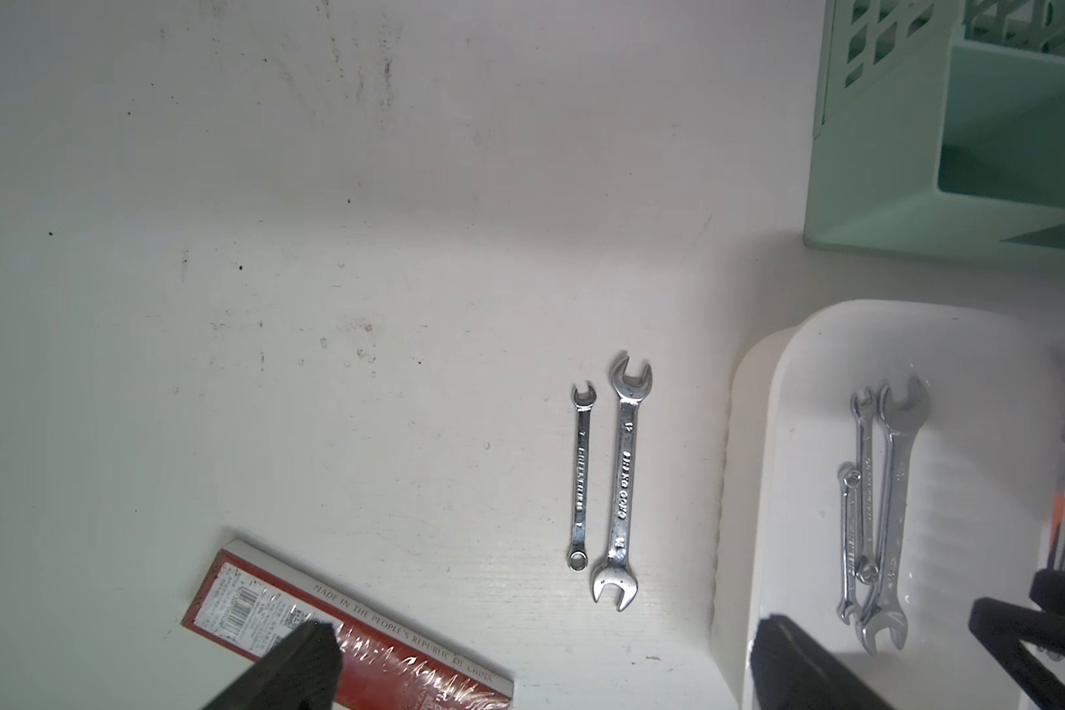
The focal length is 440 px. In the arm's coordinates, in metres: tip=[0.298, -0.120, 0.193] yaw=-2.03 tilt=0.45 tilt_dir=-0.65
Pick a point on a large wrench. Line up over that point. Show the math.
Large wrench: at (632, 389)
Spot straight below the gripper: (523, 464)
Error right in the picture ~ 0.067 m
Error up in the picture ~ 0.044 m
Picture right, in the arm's axes = (cos(yaw), sin(yaw)) = (cos(-2.03), sin(-2.03)) = (-0.443, -0.896)
Picture up, in the arm's axes = (-sin(yaw), cos(yaw)) = (0.896, -0.443)
Move = error right * picture right + error up * picture up = 0.067 * (-0.443, -0.896) + 0.044 * (0.896, -0.443) = (0.010, -0.080) m
Target = tip + move = (0.298, -0.120) + (0.010, -0.080) = (0.308, -0.200) m
Distance to move = sqrt(0.010**2 + (-0.080)**2) = 0.081 m
Lined up to begin with (within 0.02 m)? 0.081 >= 0.02, so no
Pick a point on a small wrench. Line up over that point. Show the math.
Small wrench: at (584, 400)
Spot straight below the gripper: (523, 464)
Error right in the picture ~ 0.038 m
Error up in the picture ~ 0.038 m
Picture right, in the arm's axes = (cos(yaw), sin(yaw)) = (cos(-2.03), sin(-2.03)) = (-0.443, -0.896)
Picture up, in the arm's axes = (-sin(yaw), cos(yaw)) = (0.896, -0.443)
Move = error right * picture right + error up * picture up = 0.038 * (-0.443, -0.896) + 0.038 * (0.896, -0.443) = (0.017, -0.051) m
Target = tip + move = (0.298, -0.120) + (0.017, -0.051) = (0.315, -0.171) m
Distance to move = sqrt(0.017**2 + (-0.051)**2) = 0.054 m
Lined up to begin with (within 0.02 m)? 0.054 >= 0.02, so no
